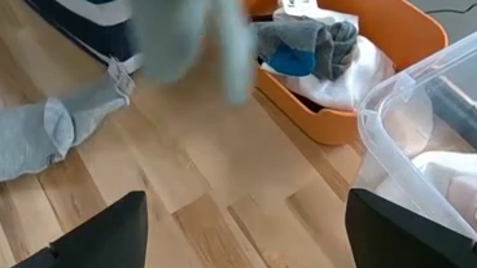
side-to-side offset of the plain grey cloth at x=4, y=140 from fingertips
A rough figure will do.
21cm left

